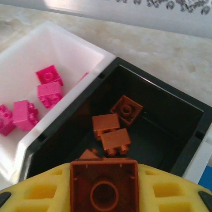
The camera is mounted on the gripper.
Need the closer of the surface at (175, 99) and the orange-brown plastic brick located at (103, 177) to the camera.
The orange-brown plastic brick located at (103, 177)
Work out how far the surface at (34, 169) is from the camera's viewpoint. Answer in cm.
Approximately 16.4 centimetres
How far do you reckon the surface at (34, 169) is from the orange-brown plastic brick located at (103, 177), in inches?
Approximately 4.6 inches
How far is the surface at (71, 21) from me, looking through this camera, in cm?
Approximately 36.4 centimetres
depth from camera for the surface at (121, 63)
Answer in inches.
Approximately 7.9 inches
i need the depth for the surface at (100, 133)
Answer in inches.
Approximately 8.2 inches
